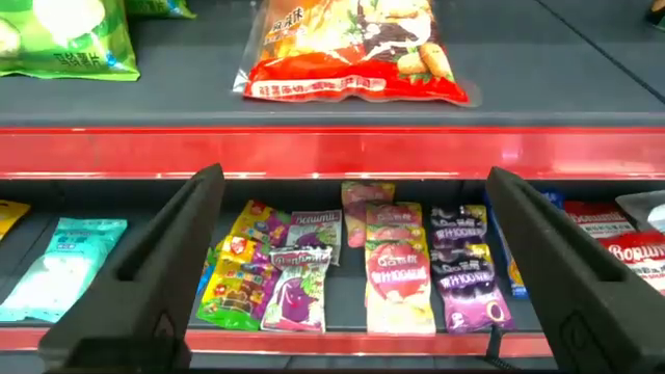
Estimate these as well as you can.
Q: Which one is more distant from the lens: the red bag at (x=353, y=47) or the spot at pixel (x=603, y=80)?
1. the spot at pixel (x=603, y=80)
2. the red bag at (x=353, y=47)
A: 1.
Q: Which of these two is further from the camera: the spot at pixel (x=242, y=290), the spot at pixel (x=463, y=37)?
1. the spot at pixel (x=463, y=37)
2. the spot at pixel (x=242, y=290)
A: 2.
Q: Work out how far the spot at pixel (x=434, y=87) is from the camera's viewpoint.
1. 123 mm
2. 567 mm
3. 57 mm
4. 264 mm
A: 4.
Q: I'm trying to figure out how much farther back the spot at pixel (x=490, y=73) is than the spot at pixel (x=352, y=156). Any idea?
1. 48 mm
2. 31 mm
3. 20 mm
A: 1.
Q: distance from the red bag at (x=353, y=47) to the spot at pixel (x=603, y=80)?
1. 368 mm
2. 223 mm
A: 2.
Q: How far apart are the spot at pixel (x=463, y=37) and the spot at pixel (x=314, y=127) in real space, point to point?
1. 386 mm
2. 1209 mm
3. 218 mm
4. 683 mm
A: 3.
